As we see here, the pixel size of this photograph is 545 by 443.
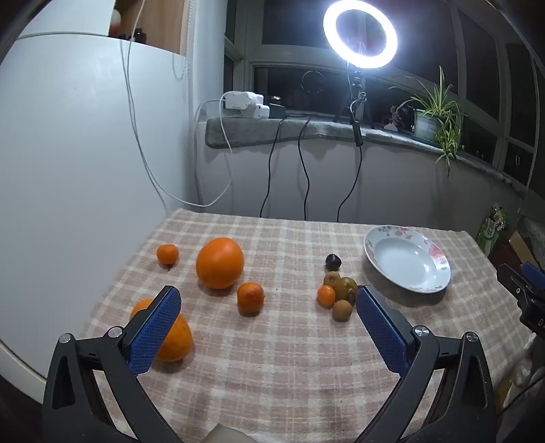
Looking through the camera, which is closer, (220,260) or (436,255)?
(220,260)

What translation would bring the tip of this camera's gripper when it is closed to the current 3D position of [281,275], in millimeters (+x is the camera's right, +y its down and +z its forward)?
(20, 39, 180)

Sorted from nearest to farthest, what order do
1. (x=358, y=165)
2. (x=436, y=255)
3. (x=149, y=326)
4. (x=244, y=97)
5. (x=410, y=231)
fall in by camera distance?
(x=149, y=326) < (x=436, y=255) < (x=410, y=231) < (x=244, y=97) < (x=358, y=165)

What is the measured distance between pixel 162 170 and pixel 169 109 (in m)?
0.15

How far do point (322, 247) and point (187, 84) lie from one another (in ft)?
1.75

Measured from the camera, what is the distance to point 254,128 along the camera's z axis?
514mm

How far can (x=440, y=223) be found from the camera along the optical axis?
604mm

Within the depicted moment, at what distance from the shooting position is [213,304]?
25.8 cm

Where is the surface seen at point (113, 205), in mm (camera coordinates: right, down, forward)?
(-255, -35, 275)

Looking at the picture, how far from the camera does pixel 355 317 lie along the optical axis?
0.24 metres

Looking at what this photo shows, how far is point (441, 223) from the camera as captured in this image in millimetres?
604

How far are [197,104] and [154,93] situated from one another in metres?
0.21

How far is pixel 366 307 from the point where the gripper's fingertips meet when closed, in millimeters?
63

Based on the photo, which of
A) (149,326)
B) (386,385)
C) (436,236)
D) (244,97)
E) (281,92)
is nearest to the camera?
(149,326)

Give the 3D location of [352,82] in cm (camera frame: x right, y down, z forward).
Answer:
(26.6, -45.9, 51.1)

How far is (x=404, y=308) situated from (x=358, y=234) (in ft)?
0.64

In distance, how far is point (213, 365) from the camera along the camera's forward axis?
0.18 meters

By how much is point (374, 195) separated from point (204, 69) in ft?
2.18

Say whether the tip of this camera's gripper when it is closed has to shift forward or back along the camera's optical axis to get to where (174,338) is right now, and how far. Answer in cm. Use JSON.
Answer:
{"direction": "forward", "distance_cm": 3.3}

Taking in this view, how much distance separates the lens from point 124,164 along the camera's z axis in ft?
0.94

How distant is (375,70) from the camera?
89.8 centimetres

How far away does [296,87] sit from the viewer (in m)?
1.08

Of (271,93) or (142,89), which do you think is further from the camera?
(271,93)

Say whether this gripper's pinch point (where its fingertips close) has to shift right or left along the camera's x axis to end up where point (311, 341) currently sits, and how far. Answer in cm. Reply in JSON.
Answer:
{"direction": "right", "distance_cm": 5.0}

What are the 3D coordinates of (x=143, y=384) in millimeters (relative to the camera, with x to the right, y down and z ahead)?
(-135, 171, 147)

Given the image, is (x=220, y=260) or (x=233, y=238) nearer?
(x=220, y=260)

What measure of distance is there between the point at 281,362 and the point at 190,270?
20.0cm
